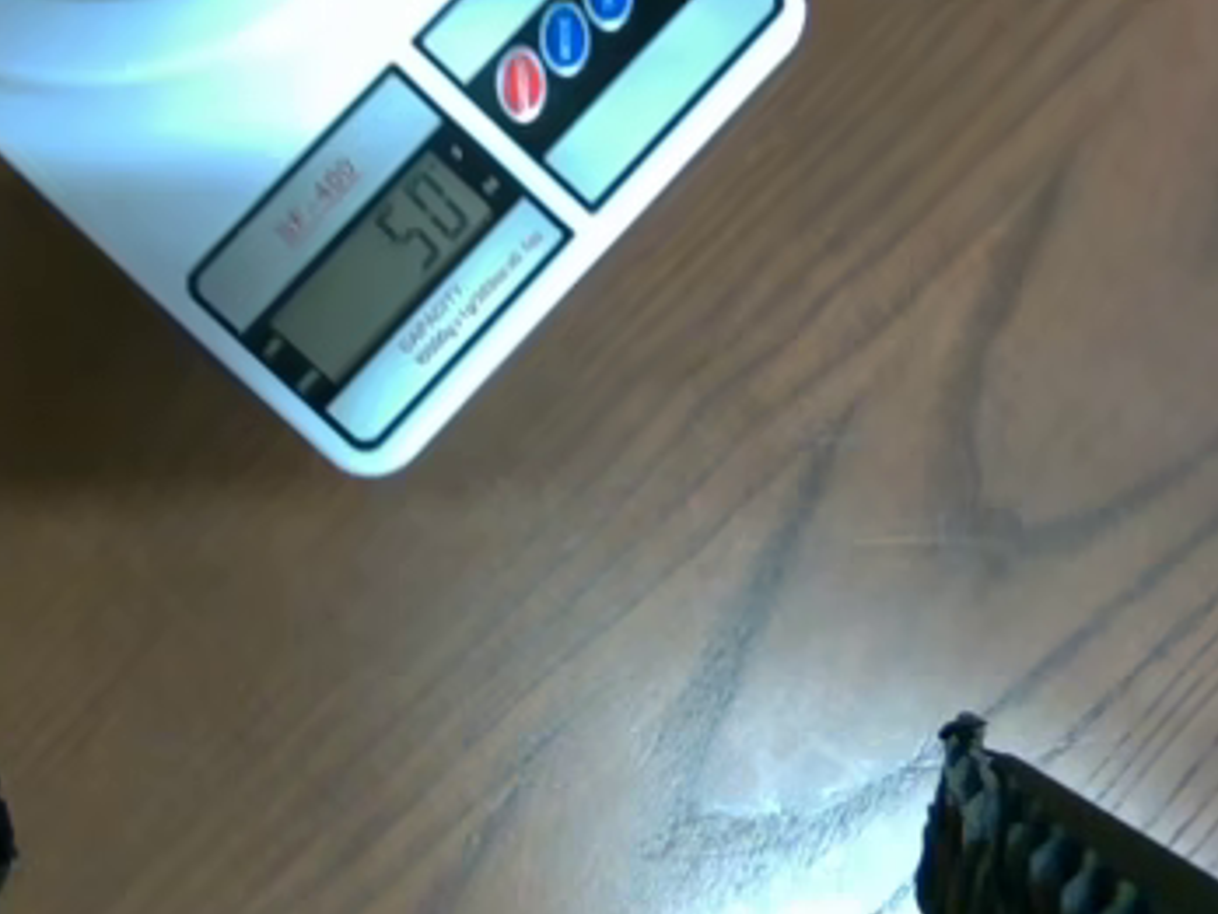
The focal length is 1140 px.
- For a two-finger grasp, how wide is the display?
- approximately 0.8 inches
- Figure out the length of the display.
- approximately 2.0 inches
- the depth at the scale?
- approximately 9.8 inches
